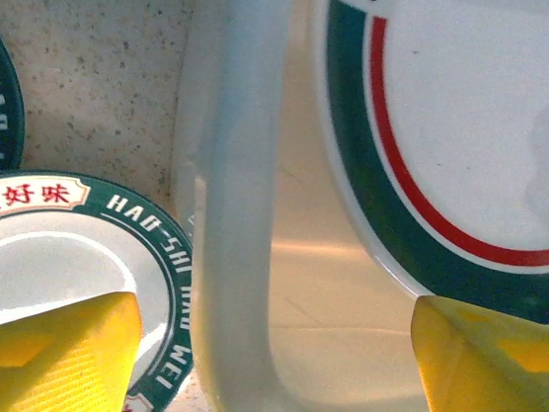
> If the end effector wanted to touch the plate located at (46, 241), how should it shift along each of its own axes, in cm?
Left by 12.8 centimetres, then down by 5.8 centimetres, then forward by 10.4 centimetres.
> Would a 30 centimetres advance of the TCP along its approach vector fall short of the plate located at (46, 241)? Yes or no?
No.
